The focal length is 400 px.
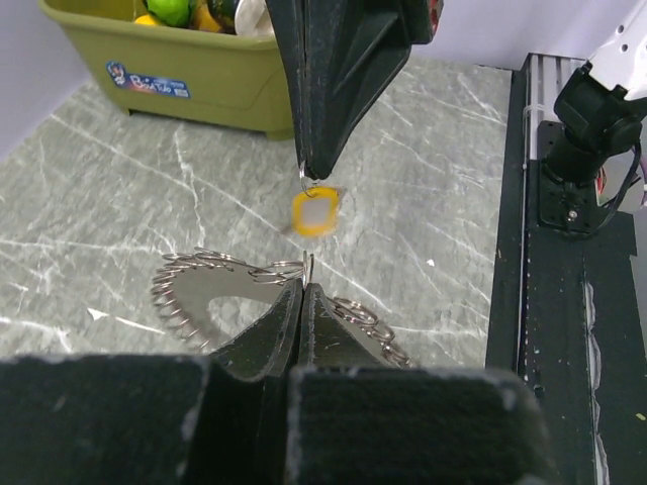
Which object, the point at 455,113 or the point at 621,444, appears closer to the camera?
the point at 621,444

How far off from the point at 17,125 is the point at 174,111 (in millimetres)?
249

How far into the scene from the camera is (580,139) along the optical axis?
0.459 metres

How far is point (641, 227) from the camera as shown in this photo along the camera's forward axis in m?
0.484

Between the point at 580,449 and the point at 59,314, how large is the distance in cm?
54.6

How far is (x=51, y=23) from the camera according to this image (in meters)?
0.606

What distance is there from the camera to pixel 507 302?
0.440 metres

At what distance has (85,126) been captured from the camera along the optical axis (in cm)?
61.6

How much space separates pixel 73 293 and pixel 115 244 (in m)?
0.075

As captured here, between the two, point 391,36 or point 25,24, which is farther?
point 25,24

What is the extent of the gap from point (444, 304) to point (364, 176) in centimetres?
20.9

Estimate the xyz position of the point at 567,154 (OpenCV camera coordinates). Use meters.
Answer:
(0.307, -0.114, 0.490)

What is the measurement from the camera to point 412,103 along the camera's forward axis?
24.91 inches

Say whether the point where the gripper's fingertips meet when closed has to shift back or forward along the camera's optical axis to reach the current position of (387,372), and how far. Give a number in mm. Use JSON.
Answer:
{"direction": "back", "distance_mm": 116}

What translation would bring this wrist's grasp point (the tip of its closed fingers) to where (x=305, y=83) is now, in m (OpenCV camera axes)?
(-0.001, -0.084, 0.013)

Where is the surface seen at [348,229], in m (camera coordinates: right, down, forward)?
(0.033, -0.019, 0.496)

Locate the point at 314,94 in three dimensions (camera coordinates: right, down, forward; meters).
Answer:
(-0.003, -0.062, 0.163)

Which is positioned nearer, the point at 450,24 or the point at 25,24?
the point at 25,24

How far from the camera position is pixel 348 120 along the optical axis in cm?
18.5

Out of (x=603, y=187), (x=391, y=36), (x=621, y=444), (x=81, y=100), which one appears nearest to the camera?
(x=391, y=36)

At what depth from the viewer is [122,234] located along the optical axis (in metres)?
0.500

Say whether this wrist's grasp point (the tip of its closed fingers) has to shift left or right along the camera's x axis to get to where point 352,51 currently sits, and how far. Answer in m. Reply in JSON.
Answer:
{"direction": "right", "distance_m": 0.019}

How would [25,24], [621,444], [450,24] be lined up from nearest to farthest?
[621,444] < [25,24] < [450,24]

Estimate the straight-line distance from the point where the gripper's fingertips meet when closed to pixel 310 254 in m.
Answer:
0.329

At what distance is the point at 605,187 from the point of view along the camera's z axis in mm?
522

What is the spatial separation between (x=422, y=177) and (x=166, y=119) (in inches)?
15.94

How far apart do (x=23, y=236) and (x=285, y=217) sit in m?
0.336
